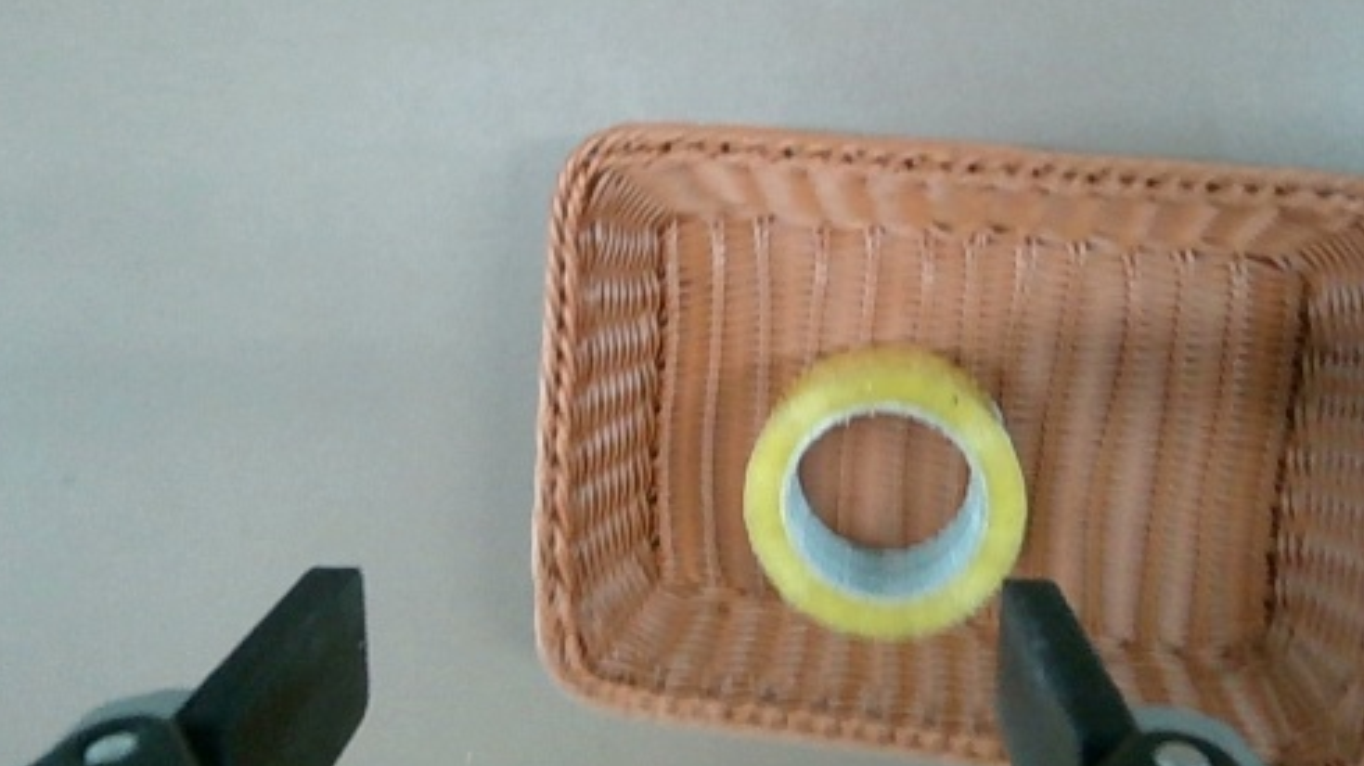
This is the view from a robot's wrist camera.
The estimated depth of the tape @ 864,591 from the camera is 0.440 meters.
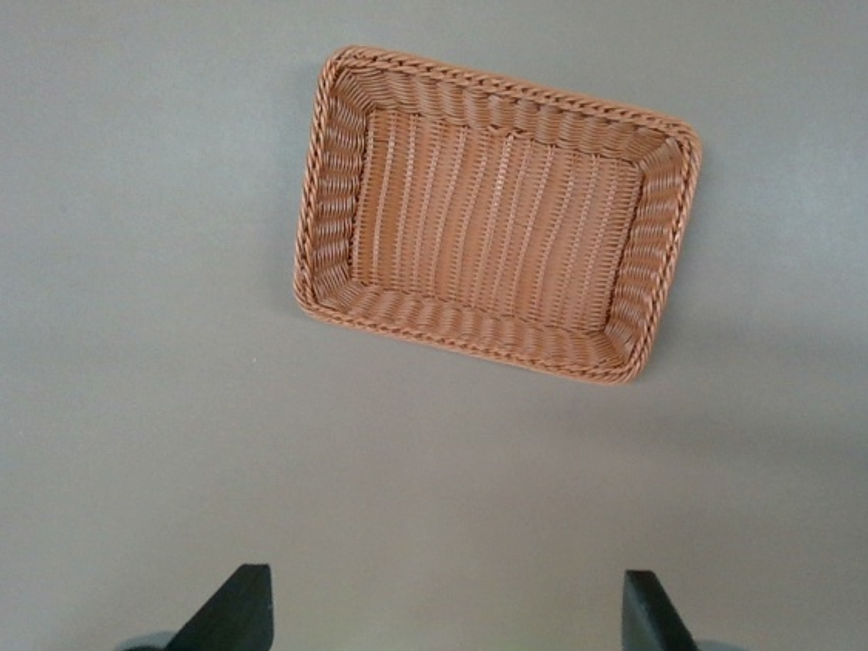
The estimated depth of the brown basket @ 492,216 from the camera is 0.597 meters.
